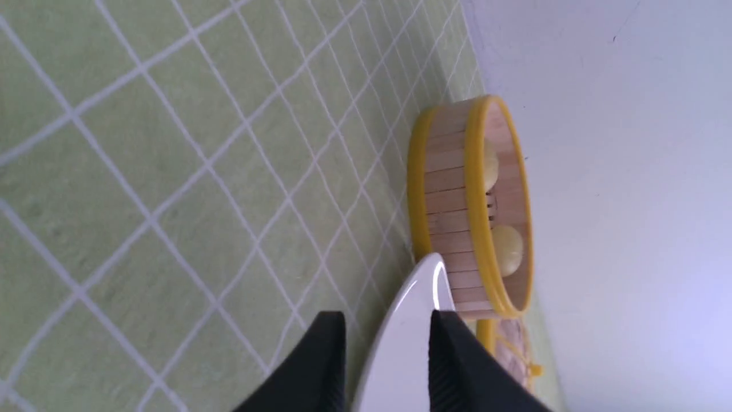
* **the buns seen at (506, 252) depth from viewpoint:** 0.48 m
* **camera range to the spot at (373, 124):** 0.38 m
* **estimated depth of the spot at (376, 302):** 0.34 m
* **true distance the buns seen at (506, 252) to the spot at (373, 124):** 0.19 m
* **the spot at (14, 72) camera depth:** 0.15 m
